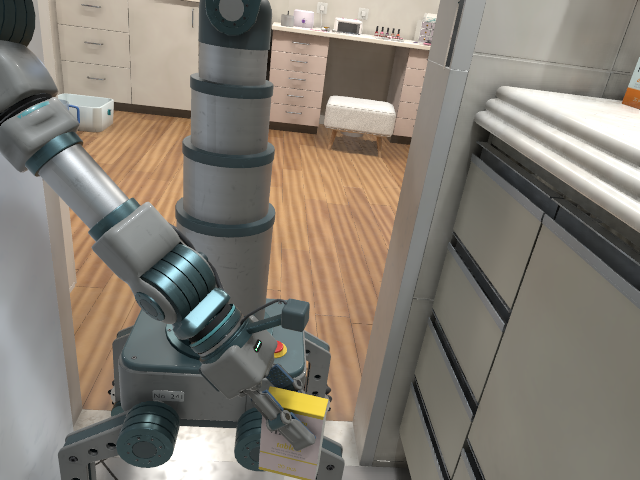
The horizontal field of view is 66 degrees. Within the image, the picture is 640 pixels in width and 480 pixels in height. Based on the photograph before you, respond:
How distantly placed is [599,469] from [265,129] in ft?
1.930

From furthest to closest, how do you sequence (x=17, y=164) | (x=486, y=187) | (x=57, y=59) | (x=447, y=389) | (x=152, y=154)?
1. (x=57, y=59)
2. (x=152, y=154)
3. (x=447, y=389)
4. (x=486, y=187)
5. (x=17, y=164)

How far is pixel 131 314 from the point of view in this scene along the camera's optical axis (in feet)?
5.170

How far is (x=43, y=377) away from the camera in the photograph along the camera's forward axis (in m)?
0.882

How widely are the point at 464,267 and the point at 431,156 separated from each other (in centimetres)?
19.6

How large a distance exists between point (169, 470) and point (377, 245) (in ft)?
4.624

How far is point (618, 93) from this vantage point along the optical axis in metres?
0.810

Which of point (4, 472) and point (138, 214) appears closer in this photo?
point (138, 214)

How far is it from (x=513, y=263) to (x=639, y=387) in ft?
0.839

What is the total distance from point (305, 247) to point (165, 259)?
166.3 centimetres

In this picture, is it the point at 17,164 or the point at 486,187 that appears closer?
the point at 17,164

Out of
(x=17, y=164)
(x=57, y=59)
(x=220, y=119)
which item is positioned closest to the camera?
(x=17, y=164)

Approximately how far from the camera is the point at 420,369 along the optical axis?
1004 millimetres

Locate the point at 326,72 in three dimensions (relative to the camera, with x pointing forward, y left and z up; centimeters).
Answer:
(420.9, -5.6, 143.2)

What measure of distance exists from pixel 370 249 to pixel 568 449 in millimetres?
1713

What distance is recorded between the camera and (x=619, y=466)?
0.447 meters

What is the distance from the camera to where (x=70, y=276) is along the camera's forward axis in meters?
1.491

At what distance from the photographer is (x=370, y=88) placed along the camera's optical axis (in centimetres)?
429.1

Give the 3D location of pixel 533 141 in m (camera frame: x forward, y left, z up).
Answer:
(0.636, -0.276, 0.127)

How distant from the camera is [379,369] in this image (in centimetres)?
105.4

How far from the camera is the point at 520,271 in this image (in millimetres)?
648

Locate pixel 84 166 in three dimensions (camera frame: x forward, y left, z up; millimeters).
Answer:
(472, 226, 70)
